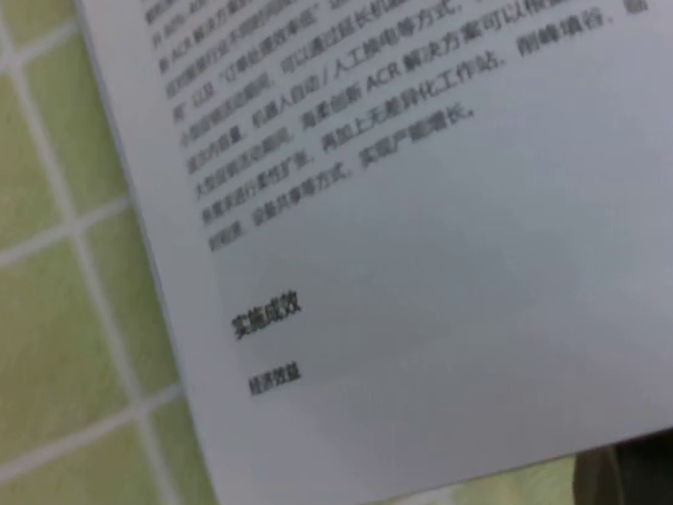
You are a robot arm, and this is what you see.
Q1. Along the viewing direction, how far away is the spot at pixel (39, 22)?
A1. The camera is 20.4 centimeters from the spot at pixel (39, 22).

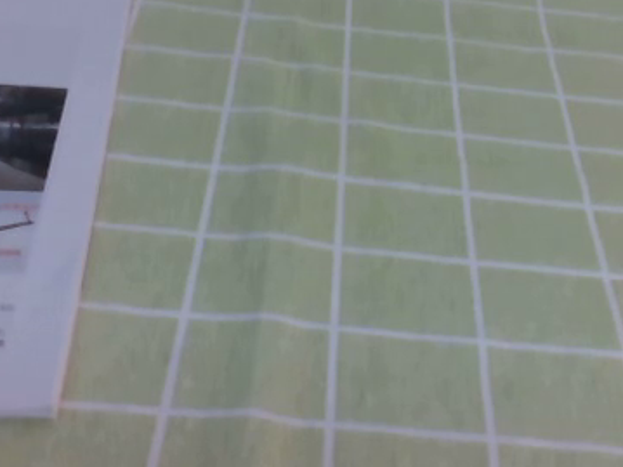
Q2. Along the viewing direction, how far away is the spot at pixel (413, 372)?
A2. The camera is 33.2 centimeters from the spot at pixel (413, 372).

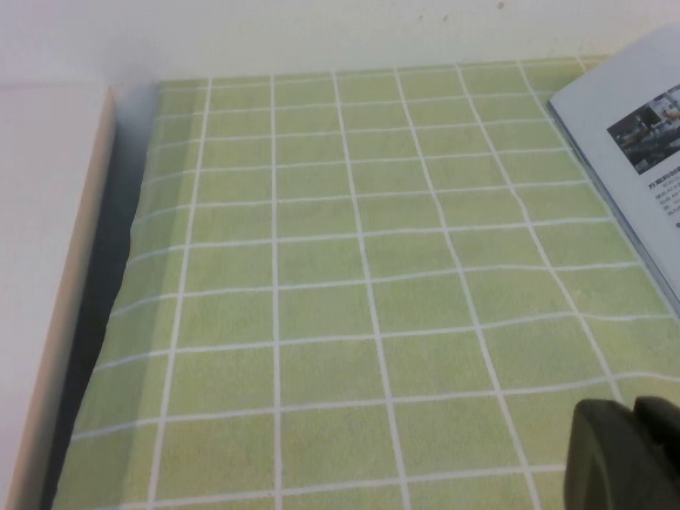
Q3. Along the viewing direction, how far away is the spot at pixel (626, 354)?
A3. The camera is 34.2 centimeters from the spot at pixel (626, 354).

